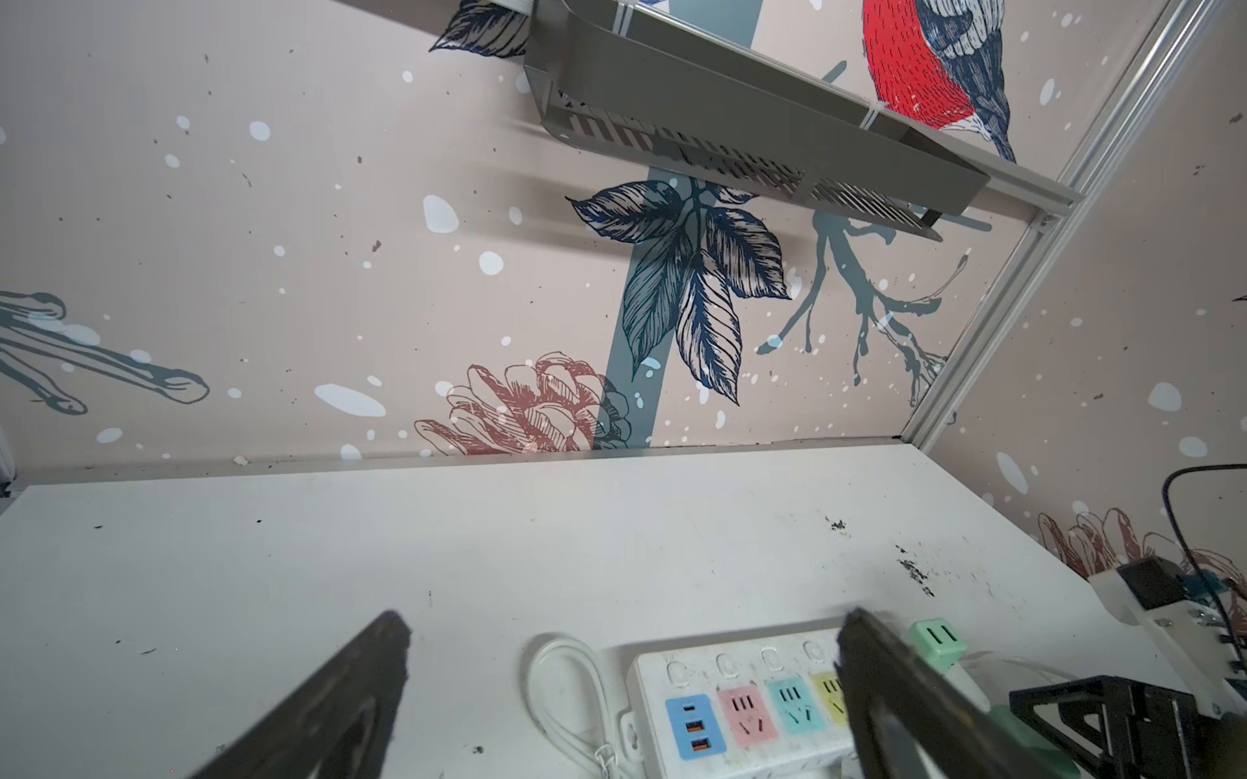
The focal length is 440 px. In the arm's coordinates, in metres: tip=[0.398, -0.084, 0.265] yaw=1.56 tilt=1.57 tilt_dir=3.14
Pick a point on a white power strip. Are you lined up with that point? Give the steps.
White power strip: pixel (738, 709)
Spot straight below the gripper: below the picture
Gap right in the picture ≈ 0.141 m
Gap up in the picture ≈ 0.121 m
Picture right, in the arm's axes = (cos(yaw), sin(yaw)) = (cos(1.56), sin(1.56)) = (0.011, 1.000)
Picture up, in the arm's axes = (-sin(yaw), cos(yaw)) = (-1.000, 0.011)
Move = gap right × picture right + gap up × picture up = 0.141 × (0.011, 1.000) + 0.121 × (-1.000, 0.011) = (-0.119, 0.142) m
New position = tip + move = (0.398, -0.084) + (-0.119, 0.142) = (0.279, 0.058) m
Length of the move = √((-0.119)² + 0.142²) = 0.185 m
Lined up (within 0.02 m)? 0.185 ≥ 0.02, so no
